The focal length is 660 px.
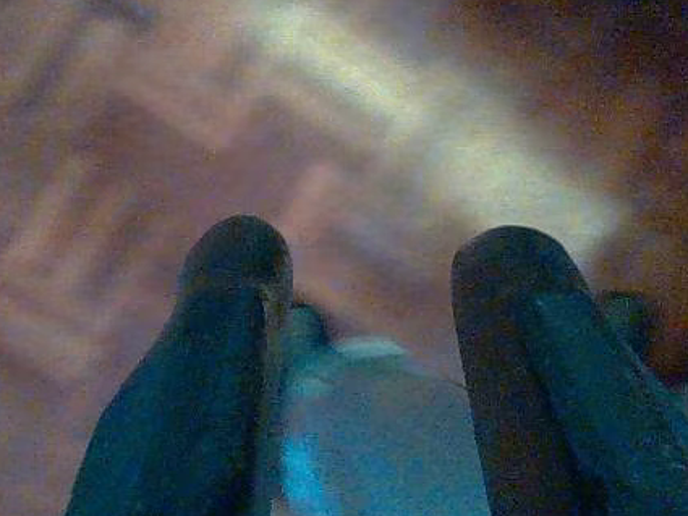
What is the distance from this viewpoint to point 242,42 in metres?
0.586

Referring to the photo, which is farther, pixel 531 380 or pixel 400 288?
pixel 400 288

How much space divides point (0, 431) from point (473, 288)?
0.618 metres

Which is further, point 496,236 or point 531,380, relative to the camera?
point 496,236

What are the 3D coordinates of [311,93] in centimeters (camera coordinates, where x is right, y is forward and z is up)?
(-3.1, 60.1, 15.4)

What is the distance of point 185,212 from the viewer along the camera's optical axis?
0.594 m

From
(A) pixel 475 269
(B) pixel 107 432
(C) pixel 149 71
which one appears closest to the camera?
(B) pixel 107 432

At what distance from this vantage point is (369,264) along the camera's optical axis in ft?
2.056

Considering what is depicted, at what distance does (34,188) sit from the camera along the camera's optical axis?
0.572m

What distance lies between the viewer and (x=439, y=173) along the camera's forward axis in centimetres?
62.9

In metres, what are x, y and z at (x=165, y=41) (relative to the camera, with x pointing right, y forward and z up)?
(-0.162, 0.575, 0.197)

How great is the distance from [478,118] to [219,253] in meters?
0.577

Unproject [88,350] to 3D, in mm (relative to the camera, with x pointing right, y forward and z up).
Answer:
(-236, 594, -85)

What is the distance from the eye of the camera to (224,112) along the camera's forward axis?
0.590 metres

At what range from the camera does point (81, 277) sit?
0.586 m

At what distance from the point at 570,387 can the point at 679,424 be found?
0.010 meters

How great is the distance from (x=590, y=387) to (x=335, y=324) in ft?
1.855

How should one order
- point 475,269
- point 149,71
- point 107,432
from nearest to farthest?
point 107,432 → point 475,269 → point 149,71

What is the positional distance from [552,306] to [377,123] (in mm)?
556

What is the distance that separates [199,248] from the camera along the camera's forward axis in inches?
3.67

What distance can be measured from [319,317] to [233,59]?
0.255 m

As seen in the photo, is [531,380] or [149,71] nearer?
[531,380]

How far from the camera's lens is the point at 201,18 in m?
0.578
